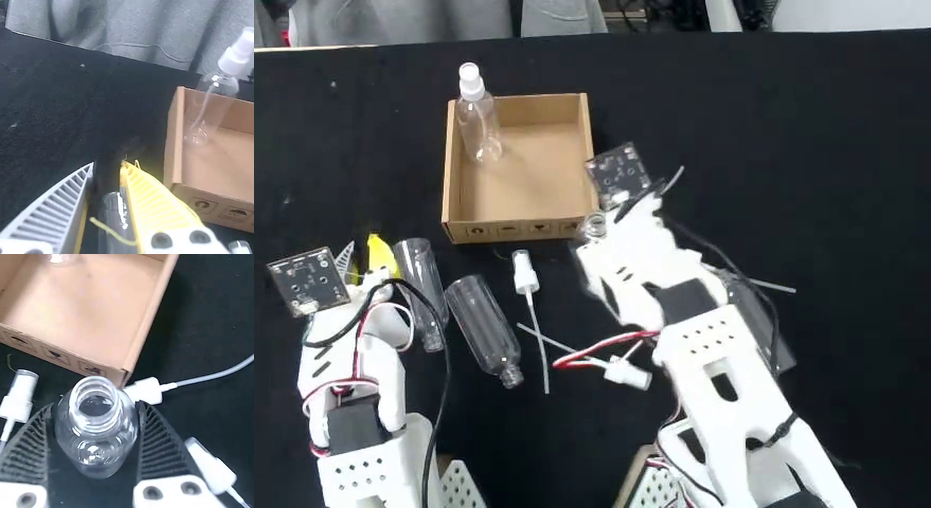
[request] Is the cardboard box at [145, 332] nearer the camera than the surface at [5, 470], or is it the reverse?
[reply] surface at [5, 470]
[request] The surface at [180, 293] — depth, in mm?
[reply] 250
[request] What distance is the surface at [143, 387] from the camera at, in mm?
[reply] 200
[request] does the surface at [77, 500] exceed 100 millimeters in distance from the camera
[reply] yep
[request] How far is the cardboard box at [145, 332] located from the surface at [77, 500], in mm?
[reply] 139
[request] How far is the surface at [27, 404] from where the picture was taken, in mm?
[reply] 190
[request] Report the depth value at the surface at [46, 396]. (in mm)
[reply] 208
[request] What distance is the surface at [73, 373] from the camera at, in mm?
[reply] 216
